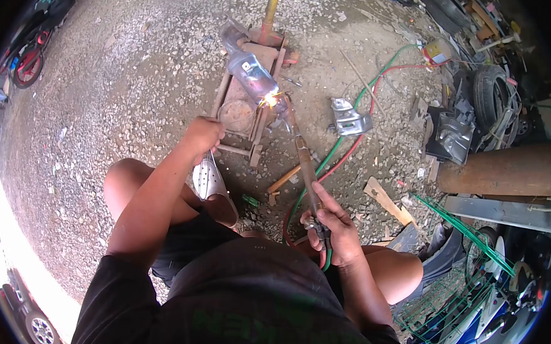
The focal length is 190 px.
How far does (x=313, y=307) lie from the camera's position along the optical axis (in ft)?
0.801

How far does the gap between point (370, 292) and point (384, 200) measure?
0.638 metres

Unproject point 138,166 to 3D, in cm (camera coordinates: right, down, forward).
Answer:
(-29.5, -1.4, 34.4)

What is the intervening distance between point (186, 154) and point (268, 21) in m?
0.579

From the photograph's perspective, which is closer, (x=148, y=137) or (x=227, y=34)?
(x=227, y=34)

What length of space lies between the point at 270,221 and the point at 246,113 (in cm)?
44.8

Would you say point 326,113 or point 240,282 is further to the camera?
point 326,113

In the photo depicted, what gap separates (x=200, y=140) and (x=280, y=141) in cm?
49.6

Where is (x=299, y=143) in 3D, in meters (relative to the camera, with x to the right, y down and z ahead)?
(0.054, -0.066, 0.441)

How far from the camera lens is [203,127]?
1.174 feet

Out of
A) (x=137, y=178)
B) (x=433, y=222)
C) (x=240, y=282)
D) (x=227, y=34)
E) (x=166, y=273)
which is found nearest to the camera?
(x=240, y=282)

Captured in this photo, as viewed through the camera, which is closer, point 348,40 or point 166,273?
point 166,273

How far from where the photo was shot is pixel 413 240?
832mm

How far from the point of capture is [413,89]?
904 mm

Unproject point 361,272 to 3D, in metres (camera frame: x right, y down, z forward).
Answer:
(0.176, 0.202, 0.327)

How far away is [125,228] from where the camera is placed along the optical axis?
229 millimetres

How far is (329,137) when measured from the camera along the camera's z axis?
32.93 inches

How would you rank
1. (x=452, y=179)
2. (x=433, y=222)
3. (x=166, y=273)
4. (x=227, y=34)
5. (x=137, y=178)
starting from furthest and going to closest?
(x=433, y=222), (x=452, y=179), (x=227, y=34), (x=166, y=273), (x=137, y=178)

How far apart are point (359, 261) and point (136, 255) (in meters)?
0.406

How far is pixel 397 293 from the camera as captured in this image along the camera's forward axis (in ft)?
1.100

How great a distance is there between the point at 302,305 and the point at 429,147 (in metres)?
1.016

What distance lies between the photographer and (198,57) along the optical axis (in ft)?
2.581

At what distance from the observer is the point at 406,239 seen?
831 mm
